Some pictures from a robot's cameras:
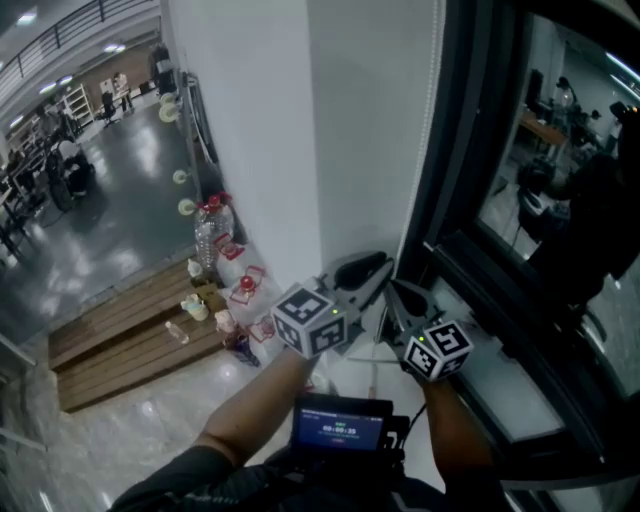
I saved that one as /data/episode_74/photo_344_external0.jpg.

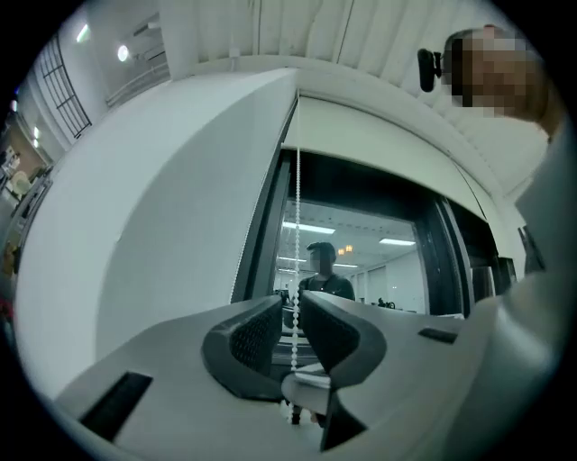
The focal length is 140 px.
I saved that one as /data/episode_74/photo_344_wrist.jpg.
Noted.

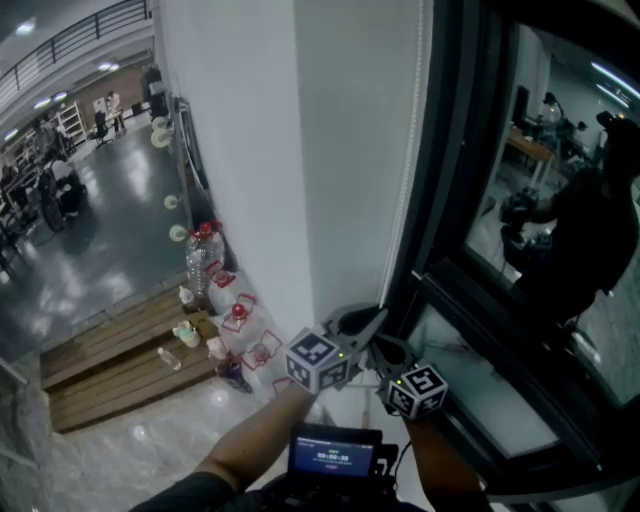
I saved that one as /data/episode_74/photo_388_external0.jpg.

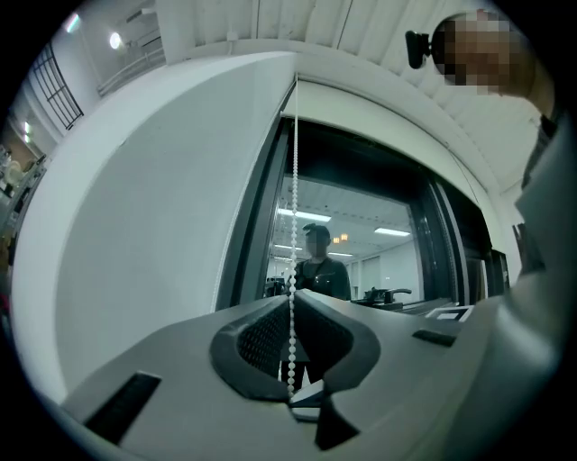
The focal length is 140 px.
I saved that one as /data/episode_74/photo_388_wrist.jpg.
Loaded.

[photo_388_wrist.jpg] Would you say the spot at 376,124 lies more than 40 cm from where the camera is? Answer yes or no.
Yes
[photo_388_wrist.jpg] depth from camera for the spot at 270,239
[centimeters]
30.9
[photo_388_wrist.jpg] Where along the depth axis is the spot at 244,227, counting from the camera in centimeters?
27.8
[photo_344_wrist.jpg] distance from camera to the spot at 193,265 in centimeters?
14.4
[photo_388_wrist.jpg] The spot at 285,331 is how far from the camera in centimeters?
9.4
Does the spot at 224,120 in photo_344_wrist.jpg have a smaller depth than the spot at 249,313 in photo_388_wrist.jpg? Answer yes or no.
No
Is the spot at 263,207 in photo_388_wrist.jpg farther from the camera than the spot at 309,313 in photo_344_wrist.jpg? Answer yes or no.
Yes
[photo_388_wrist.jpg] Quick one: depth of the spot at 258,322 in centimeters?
6.4
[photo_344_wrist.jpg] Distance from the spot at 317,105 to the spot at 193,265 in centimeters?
102.9
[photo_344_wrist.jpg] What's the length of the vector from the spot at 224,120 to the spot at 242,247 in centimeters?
23.8
